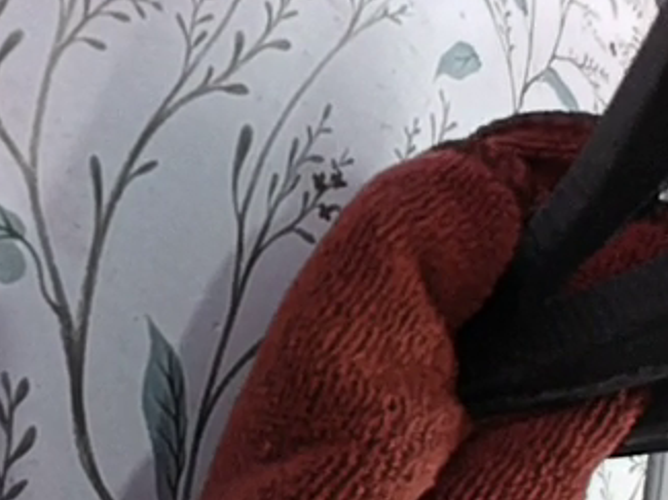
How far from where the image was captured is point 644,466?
0.796ft

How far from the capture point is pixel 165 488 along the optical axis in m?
0.105

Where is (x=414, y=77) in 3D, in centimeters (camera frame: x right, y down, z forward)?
(2.0, -4.4, 17.3)

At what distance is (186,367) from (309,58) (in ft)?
0.236

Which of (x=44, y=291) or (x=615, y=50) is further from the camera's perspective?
(x=615, y=50)

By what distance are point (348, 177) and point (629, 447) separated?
81mm

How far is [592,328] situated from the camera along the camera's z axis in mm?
82

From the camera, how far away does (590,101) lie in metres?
0.257

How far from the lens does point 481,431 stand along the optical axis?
84mm

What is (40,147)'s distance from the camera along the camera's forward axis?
0.101 metres

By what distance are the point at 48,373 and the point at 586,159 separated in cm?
8.4

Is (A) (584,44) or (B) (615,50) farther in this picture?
(B) (615,50)

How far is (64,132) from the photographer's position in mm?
104

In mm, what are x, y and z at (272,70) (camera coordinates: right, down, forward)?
(-12, -36, 138)

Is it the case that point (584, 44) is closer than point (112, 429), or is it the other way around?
point (112, 429)

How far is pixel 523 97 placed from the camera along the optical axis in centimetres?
21.4

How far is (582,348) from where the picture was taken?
81mm

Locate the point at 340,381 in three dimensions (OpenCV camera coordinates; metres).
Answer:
(0.001, 0.015, 0.078)

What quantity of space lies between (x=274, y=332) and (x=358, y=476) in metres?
0.022

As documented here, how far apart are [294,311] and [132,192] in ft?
0.139

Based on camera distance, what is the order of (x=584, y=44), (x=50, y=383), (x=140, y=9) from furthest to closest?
(x=584, y=44) > (x=140, y=9) > (x=50, y=383)

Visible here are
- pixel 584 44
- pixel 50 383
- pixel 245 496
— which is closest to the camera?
pixel 245 496

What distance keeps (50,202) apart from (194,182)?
0.027 metres
